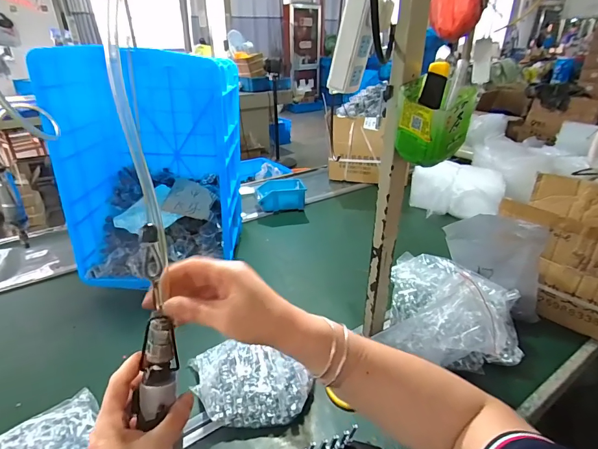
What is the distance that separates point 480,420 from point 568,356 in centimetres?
61.2

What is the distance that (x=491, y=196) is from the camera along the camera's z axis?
115.4cm

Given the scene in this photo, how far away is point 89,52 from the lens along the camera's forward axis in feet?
2.823

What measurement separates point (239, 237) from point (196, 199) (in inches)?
7.72

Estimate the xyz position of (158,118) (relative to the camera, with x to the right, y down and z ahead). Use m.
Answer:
(-0.396, -0.299, 1.021)

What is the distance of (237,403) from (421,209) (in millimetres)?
996

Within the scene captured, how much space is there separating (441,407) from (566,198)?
2.877 ft

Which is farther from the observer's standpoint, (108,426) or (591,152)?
(591,152)

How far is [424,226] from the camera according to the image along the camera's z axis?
118.4 cm

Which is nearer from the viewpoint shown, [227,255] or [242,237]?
[227,255]

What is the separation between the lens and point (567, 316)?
31.78 inches

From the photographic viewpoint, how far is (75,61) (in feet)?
2.769

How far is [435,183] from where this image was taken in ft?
4.234

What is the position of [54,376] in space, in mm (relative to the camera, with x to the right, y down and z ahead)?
(-476, 295, 703)

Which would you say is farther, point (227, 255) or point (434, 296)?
point (227, 255)

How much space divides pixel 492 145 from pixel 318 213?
80.0 centimetres

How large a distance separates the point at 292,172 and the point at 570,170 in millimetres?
1119

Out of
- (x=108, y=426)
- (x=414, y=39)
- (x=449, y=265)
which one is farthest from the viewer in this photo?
(x=449, y=265)

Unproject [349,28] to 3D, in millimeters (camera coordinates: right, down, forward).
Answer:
(72, -279, 517)

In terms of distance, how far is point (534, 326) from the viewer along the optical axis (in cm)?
81.8

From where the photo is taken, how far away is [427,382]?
0.350 m

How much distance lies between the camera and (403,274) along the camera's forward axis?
843 mm

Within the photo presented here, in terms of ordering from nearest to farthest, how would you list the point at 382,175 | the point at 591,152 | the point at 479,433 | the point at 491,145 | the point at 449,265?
the point at 479,433 < the point at 382,175 < the point at 449,265 < the point at 591,152 < the point at 491,145
